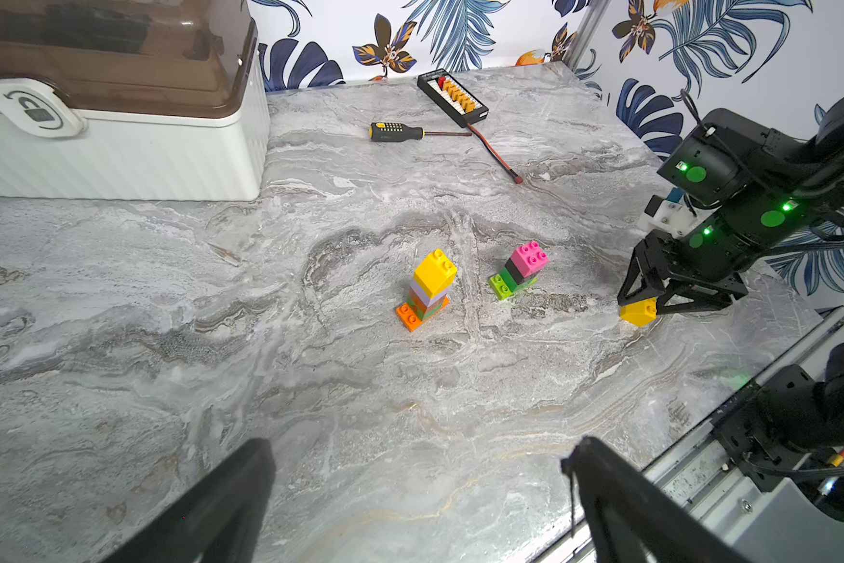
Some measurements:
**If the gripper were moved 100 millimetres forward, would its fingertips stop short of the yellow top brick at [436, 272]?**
yes

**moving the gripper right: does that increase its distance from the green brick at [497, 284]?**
no

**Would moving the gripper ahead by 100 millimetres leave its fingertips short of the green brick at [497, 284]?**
yes

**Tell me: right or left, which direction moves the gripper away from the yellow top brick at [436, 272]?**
left

